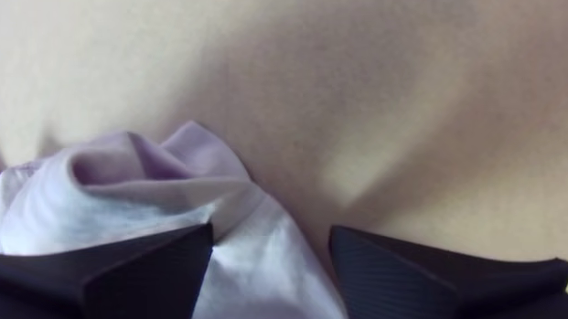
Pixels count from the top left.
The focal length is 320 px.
Which one's nearer, the shirt at pixel (263, 310) or pixel (154, 55)? The shirt at pixel (263, 310).
Pixel (211, 187) — depth? I need it in mm. A rough figure will do. 102 mm.
Guess how far pixel (253, 9) is from the lens. I need it in mm. A rough figure will do. 119 mm.
Quick one: depth of pixel (439, 213)? I need it in mm. A rough figure will do. 108 mm.
So is pixel (496, 5) further from the camera than 180 mm, would you say? (Y/N) N.
Estimate the distance from the camera to pixel (495, 176). I need it in mm. A rough figure will do. 101 mm.
How much distance separates the camera from pixel (426, 80)? I need it in mm. A rough figure will do. 105 mm.
